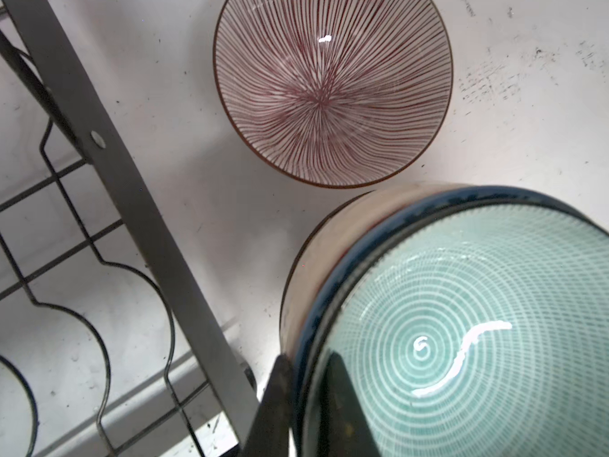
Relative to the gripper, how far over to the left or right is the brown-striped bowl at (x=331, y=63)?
right: 0.018 m
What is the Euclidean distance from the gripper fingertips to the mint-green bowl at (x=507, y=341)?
0.083 m
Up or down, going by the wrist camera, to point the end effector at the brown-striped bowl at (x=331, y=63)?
up
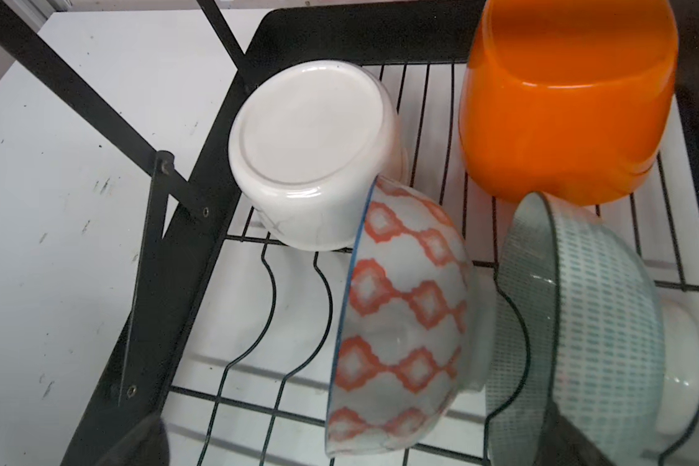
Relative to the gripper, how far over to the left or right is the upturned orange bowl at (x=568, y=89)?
right: 0.097 m
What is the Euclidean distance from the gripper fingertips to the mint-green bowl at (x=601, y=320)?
0.083 m
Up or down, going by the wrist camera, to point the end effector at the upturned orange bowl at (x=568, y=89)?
up
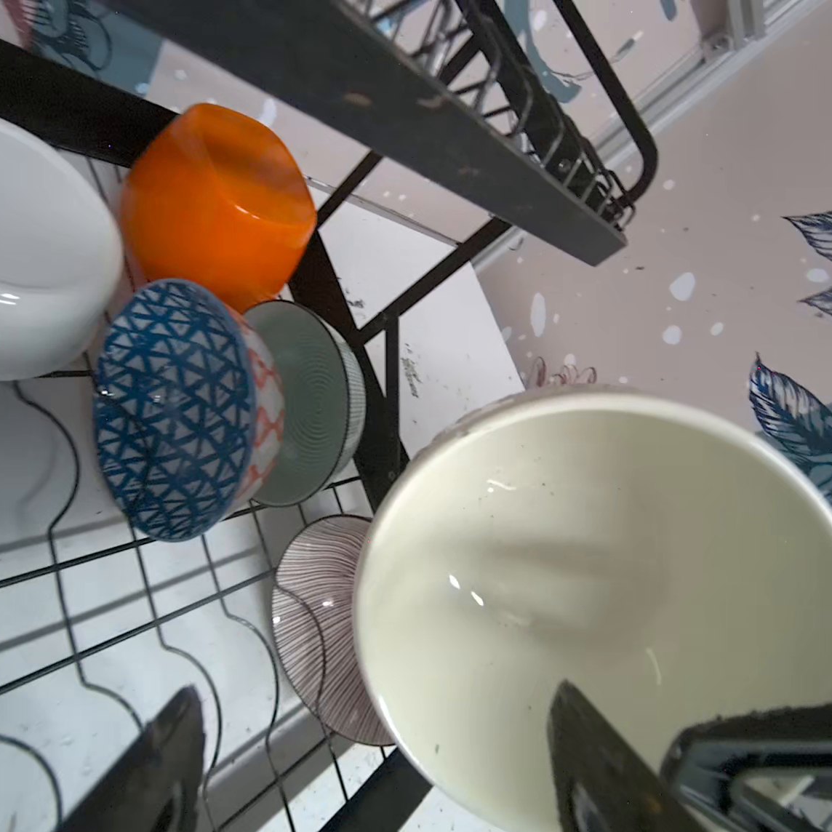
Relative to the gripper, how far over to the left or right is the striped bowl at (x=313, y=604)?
left: 0.034 m
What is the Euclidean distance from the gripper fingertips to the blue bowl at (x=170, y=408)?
0.230 m
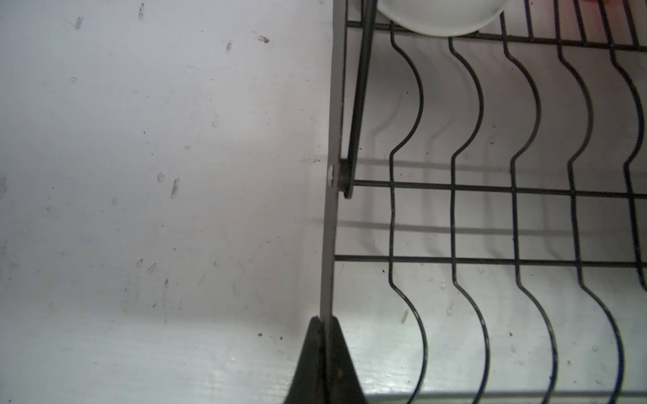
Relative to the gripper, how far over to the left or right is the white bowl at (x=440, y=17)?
right: 0.080 m
